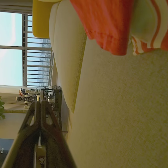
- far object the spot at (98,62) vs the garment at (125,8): the spot at (98,62)
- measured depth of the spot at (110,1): 7 inches
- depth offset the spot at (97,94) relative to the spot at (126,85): 3 inches
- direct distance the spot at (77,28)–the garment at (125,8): 21 inches
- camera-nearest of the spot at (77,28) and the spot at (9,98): the spot at (77,28)
